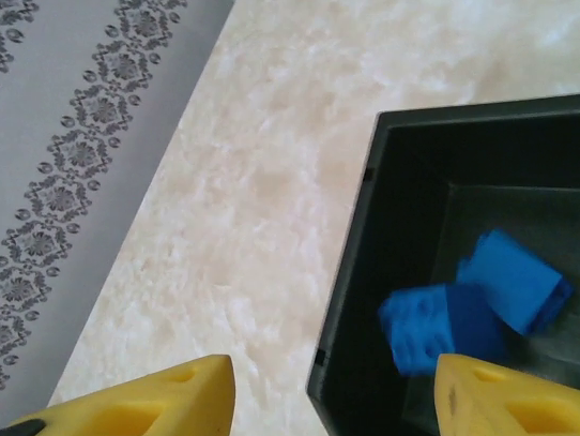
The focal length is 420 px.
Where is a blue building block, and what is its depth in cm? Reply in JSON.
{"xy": [528, 292], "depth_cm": 18.8}
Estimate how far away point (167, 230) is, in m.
0.464
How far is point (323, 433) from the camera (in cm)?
26.9
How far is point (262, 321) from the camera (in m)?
0.332
